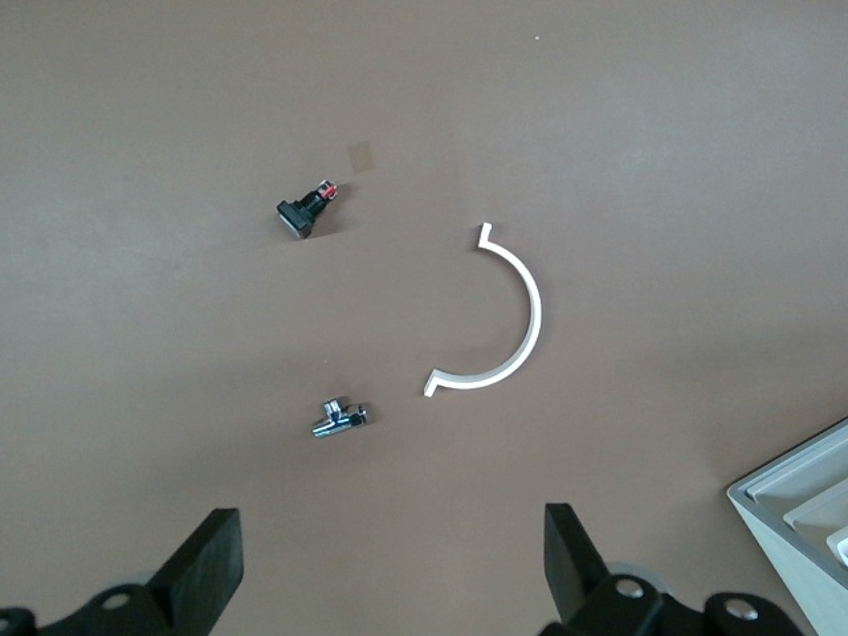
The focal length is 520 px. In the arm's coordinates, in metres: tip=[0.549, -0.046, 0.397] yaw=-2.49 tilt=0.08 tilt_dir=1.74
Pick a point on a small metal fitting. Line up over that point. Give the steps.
Small metal fitting: at (339, 418)
Where the gripper would land: (431, 324)
Gap right in the picture ≈ -0.101 m
Gap up in the picture ≈ -0.100 m
Picture right, in the arm's axes = (cos(yaw), sin(yaw)) = (cos(-2.49), sin(-2.49)) = (-0.795, -0.606)
Picture up, in the arm's axes = (-sin(yaw), cos(yaw)) = (0.606, -0.795)
Move = gap right · picture right + gap up · picture up = -0.101 · (-0.795, -0.606) + (-0.100) · (0.606, -0.795) = (0.020, 0.141) m
Goal = tip + move = (0.549, -0.046) + (0.020, 0.141) = (0.569, 0.095) m
Length of the move = √(0.020² + 0.141²) = 0.142 m
Lined up to begin with (within 0.02 m)? 0.142 ≥ 0.02, so no
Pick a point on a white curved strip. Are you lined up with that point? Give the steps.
White curved strip: at (440, 378)
Where the gripper would land: (431, 324)
Gap right in the picture ≈ 0.009 m
Gap up in the picture ≈ -0.056 m
Picture right, in the arm's axes = (cos(yaw), sin(yaw)) = (cos(-2.49), sin(-2.49)) = (-0.795, -0.606)
Picture up, in the arm's axes = (-sin(yaw), cos(yaw)) = (0.606, -0.795)
Move = gap right · picture right + gap up · picture up = 0.009 · (-0.795, -0.606) + (-0.056) · (0.606, -0.795) = (-0.041, 0.039) m
Goal = tip + move = (0.549, -0.046) + (-0.041, 0.039) = (0.508, -0.007) m
Length of the move = √((-0.041)² + 0.039²) = 0.057 m
Lined up (within 0.02 m)? 0.057 ≥ 0.02, so no
